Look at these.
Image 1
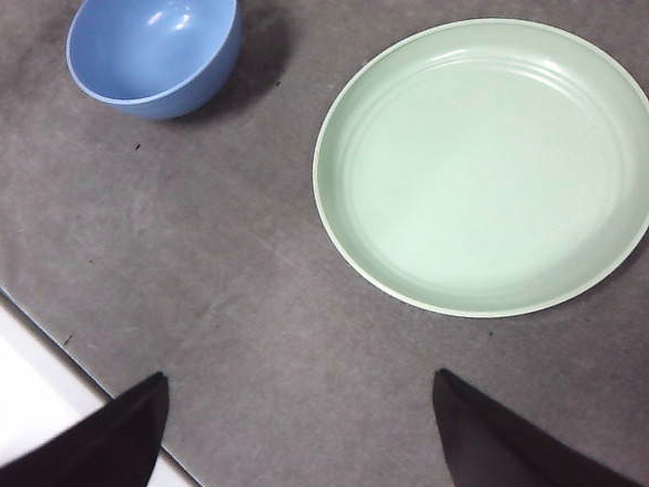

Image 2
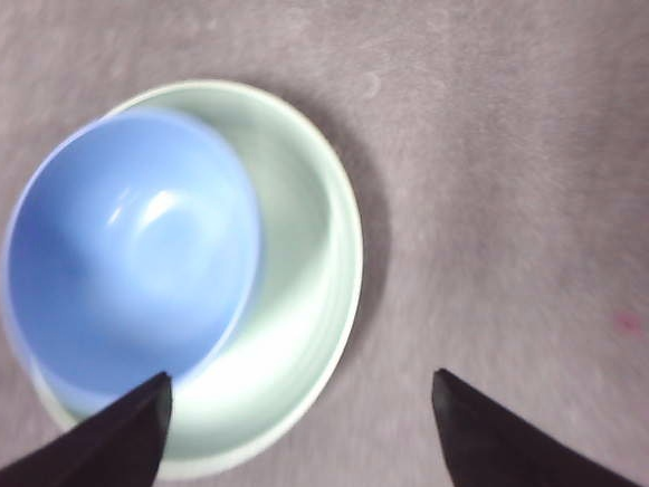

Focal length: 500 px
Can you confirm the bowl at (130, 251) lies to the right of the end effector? no
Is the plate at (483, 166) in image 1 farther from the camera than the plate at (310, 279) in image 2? yes
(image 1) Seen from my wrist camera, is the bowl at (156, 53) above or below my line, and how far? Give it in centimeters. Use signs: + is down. -8.6
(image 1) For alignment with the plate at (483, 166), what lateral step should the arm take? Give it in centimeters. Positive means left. -11.9
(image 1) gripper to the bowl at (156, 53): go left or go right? left
